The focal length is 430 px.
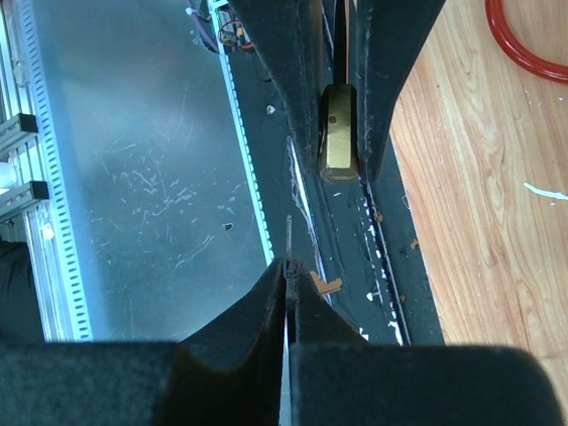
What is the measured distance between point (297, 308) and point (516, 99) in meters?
0.328

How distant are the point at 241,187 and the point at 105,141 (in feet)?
0.816

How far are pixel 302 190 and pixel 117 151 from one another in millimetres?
297

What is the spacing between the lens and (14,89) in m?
0.741

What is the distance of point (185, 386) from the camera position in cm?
4.0

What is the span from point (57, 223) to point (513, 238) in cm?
63.8

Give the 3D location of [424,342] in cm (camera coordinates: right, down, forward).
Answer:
(13.2, 12.1, 39.9)

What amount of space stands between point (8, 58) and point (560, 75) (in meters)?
0.815

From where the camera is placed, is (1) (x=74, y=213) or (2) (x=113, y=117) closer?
(2) (x=113, y=117)

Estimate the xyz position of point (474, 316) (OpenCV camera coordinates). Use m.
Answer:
(0.165, 0.089, 0.364)

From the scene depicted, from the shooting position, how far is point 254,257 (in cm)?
48.6

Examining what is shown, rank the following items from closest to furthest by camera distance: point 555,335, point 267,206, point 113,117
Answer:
1. point 555,335
2. point 267,206
3. point 113,117

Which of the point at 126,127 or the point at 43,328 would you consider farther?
the point at 43,328

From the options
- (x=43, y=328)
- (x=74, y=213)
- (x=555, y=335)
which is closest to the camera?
(x=555, y=335)

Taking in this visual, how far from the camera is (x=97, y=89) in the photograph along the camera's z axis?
62.7 cm

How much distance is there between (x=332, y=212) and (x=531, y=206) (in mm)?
179

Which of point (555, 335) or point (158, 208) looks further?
point (158, 208)

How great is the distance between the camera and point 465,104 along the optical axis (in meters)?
0.364

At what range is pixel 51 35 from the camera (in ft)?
2.239

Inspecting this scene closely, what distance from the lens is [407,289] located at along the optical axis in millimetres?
409

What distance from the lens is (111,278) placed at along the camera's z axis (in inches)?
24.39

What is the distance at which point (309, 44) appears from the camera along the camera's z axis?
0.097 meters

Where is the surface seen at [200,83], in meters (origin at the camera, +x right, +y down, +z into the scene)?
(-0.099, -0.154, 0.522)
